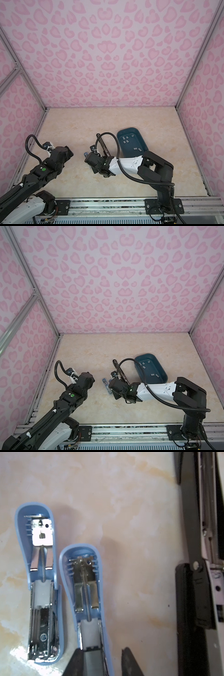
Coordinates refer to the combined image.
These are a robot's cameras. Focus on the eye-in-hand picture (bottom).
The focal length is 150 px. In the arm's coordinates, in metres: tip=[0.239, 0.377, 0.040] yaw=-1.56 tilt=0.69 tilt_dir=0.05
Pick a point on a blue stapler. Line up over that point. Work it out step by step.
Blue stapler: at (87, 584)
Going straight down, the gripper lands at: (100, 649)
Error right in the picture ≈ -0.010 m
Error up in the picture ≈ 0.043 m
Picture right, in the arm's axes = (cos(yaw), sin(yaw)) = (cos(-1.56), sin(-1.56)) = (0.011, -1.000)
Picture up, in the arm's axes = (-sin(yaw), cos(yaw)) = (1.000, 0.011)
Move = error right × picture right + error up × picture up = -0.010 × (0.011, -1.000) + 0.043 × (1.000, 0.011) = (0.043, 0.010) m
New position = tip + move = (0.239, 0.377) + (0.043, 0.010) = (0.282, 0.387) m
Length of the move = √(0.043² + 0.010²) = 0.044 m
Lined up already (within 0.02 m)? 0.044 ≥ 0.02, so no
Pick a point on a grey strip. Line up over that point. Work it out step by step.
Grey strip: at (95, 670)
Going straight down, the gripper lands at: (100, 649)
Error right in the picture ≈ -0.004 m
Error up in the picture ≈ -0.014 m
Picture right, in the arm's axes = (cos(yaw), sin(yaw)) = (cos(-1.56), sin(-1.56)) = (0.011, -1.000)
Picture up, in the arm's axes = (-sin(yaw), cos(yaw)) = (1.000, 0.011)
Move = error right × picture right + error up × picture up = -0.004 × (0.011, -1.000) + (-0.014) × (1.000, 0.011) = (-0.014, 0.004) m
New position = tip + move = (0.239, 0.377) + (-0.014, 0.004) = (0.225, 0.381) m
Length of the move = √((-0.014)² + 0.004²) = 0.015 m
Lined up already (within 0.02 m)? 0.015 < 0.02, so yes
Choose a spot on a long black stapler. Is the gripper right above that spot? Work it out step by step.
Long black stapler: at (212, 586)
Going straight down, the gripper lands at: (100, 649)
Error right in the picture ≈ 0.076 m
Error up in the picture ≈ 0.040 m
Picture right, in the arm's axes = (cos(yaw), sin(yaw)) = (cos(-1.56), sin(-1.56)) = (0.011, -1.000)
Picture up, in the arm's axes = (-sin(yaw), cos(yaw)) = (1.000, 0.011)
Move = error right × picture right + error up × picture up = 0.076 × (0.011, -1.000) + 0.040 × (1.000, 0.011) = (0.041, -0.076) m
New position = tip + move = (0.239, 0.377) + (0.041, -0.076) = (0.280, 0.301) m
Length of the move = √(0.041² + (-0.076)²) = 0.086 m
Lined up (within 0.02 m)? 0.086 ≥ 0.02, so no
